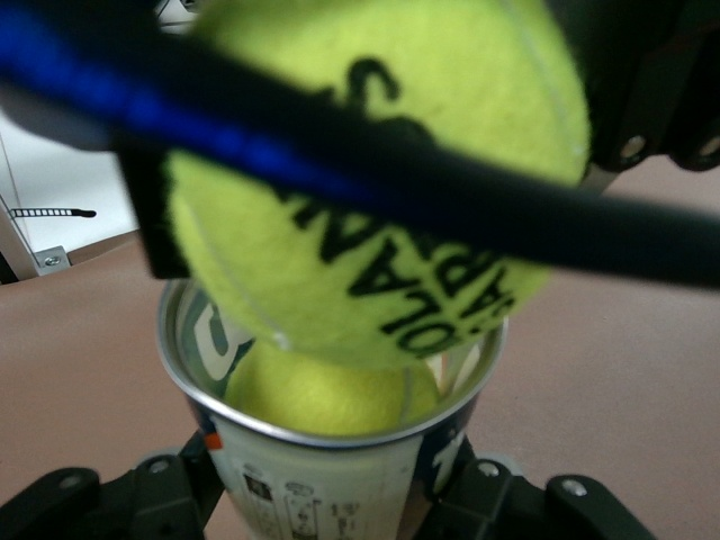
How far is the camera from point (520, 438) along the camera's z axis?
0.295 metres

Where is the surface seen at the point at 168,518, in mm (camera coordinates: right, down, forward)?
(-39, 49, 87)

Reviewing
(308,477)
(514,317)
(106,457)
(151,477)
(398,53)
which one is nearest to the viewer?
(398,53)

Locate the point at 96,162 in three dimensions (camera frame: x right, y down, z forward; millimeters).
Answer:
(-319, -134, 516)

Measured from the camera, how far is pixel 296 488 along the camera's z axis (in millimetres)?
90

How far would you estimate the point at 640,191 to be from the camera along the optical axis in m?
0.560

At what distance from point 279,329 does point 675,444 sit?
1.123ft

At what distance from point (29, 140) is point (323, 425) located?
0.633m

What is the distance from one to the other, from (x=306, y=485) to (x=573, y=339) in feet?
1.097

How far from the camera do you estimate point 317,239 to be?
0.063m

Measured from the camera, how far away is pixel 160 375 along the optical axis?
0.983ft

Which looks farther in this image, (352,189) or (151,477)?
(151,477)

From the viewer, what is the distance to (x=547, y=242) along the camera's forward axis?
0.200 feet

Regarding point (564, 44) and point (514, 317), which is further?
point (514, 317)

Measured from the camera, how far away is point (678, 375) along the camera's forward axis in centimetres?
34.7

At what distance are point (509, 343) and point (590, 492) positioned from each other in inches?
10.32

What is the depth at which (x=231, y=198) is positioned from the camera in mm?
61

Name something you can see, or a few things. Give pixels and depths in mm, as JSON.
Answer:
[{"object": "can", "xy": [338, 478], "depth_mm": 86}, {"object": "held ball", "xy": [349, 261], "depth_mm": 65}]
